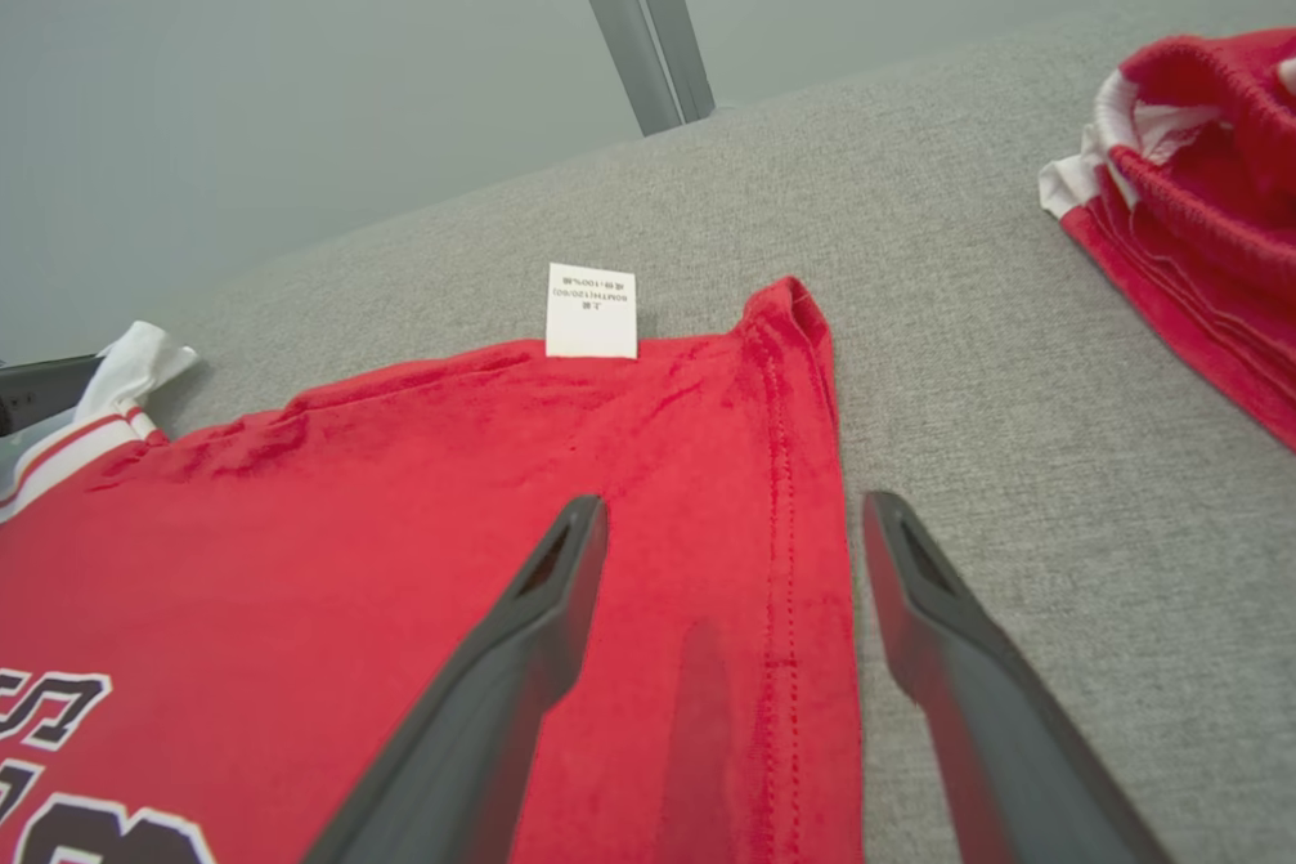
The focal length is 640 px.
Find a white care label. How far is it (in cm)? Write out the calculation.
Location: (592, 294)
Endpoints: (547, 309), (635, 312)
Apparent size = sqrt((635 - 547)^2 + (312 - 309)^2) = 88 px
Physical size: about 2.6 cm
Depth = focal length * physical size / apparent size = 640 * 2.6 / 88 = 18.9 cm
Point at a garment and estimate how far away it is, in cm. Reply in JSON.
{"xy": [170, 645], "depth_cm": 18.2}
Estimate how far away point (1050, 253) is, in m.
0.18
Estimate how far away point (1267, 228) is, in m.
0.15
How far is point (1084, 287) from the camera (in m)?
0.17
